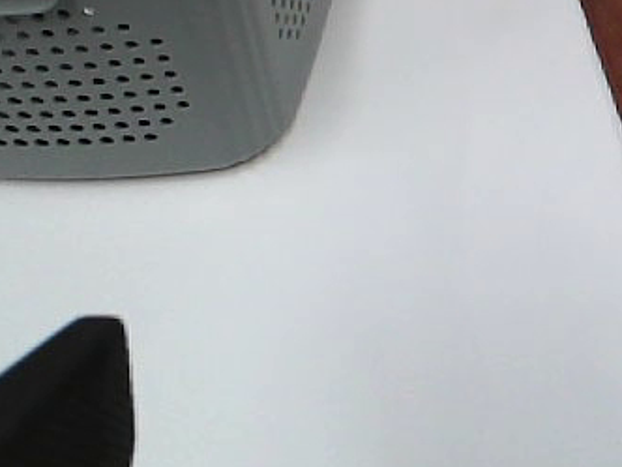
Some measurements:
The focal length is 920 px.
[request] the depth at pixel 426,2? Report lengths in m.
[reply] Approximately 0.521 m
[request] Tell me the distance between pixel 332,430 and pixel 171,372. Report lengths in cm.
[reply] Approximately 7.6 cm
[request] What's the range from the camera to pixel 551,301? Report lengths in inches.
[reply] Approximately 15.8 in
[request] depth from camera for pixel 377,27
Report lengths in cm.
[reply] Approximately 51.5 cm
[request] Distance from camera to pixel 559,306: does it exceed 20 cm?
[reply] Yes
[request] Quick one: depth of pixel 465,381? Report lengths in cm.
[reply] Approximately 38.6 cm
